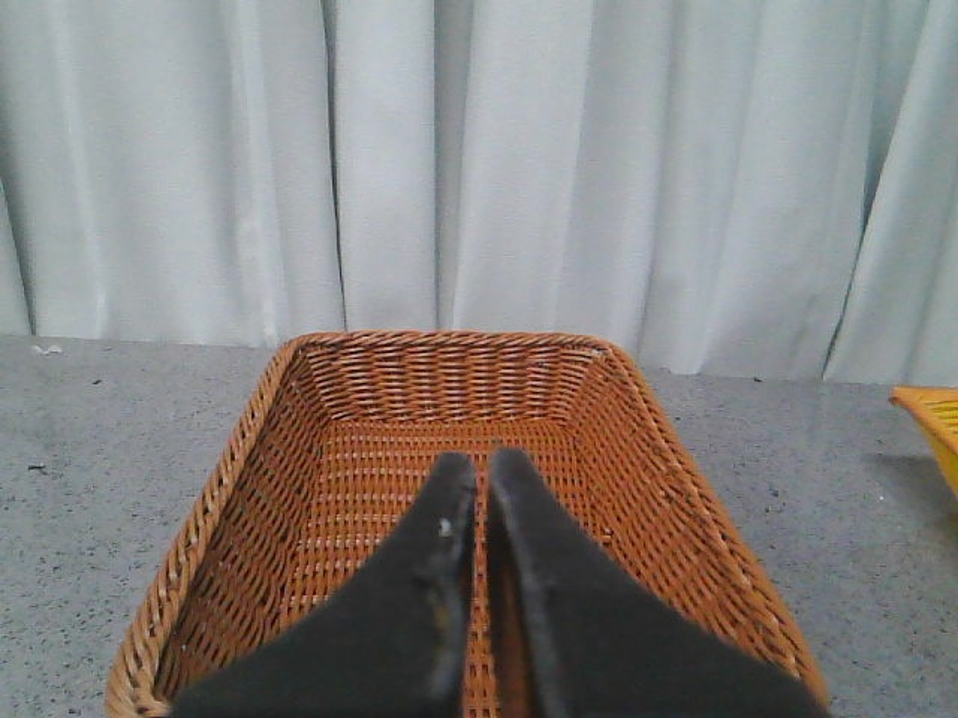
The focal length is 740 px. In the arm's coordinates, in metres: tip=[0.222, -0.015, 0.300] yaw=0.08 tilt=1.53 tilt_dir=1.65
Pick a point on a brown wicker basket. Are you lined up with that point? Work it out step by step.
Brown wicker basket: pixel (300, 434)
Going straight down, the gripper lands: below the picture
Error right in the picture ≈ -0.090 m
Error up in the picture ≈ 0.302 m
Picture right, in the arm's axes = (cos(yaw), sin(yaw)) = (cos(0.08), sin(0.08)) = (0.997, 0.080)
Picture up, in the arm's axes = (-sin(yaw), cos(yaw)) = (-0.080, 0.997)
Move = error right × picture right + error up × picture up = -0.090 × (0.997, 0.080) + 0.302 × (-0.080, 0.997) = (-0.114, 0.294) m
Goal = tip + move = (0.222, -0.015) + (-0.114, 0.294) = (0.108, 0.279) m
Length of the move = √((-0.114)² + 0.294²) = 0.315 m
Lined up (within 0.02 m)? 0.315 ≥ 0.02, so no
